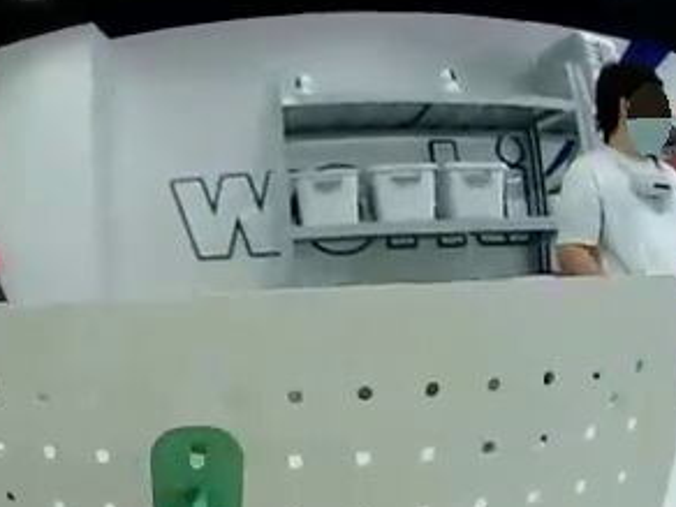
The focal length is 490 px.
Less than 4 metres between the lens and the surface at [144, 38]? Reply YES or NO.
YES
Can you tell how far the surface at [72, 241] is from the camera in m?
2.21 metres
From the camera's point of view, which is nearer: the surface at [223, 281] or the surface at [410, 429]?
the surface at [410, 429]
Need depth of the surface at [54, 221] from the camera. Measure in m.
2.20 metres
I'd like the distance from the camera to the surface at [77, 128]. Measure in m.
2.24 metres
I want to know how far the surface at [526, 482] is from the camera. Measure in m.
0.18 metres
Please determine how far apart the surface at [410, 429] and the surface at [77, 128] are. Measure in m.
2.57 metres
